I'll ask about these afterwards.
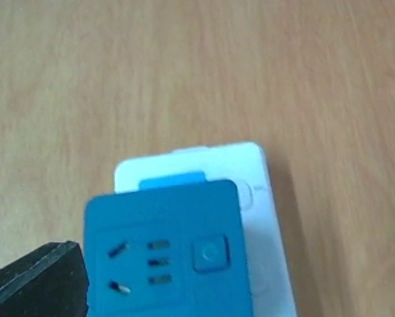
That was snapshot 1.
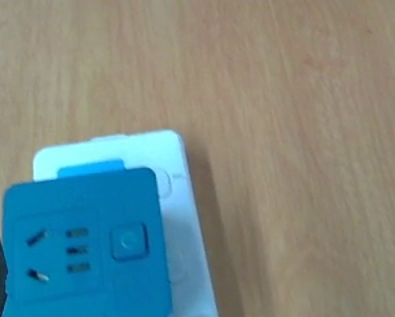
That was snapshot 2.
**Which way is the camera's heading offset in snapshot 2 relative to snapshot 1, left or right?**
right

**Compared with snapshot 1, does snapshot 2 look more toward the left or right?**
right

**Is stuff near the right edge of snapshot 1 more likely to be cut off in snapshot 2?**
no

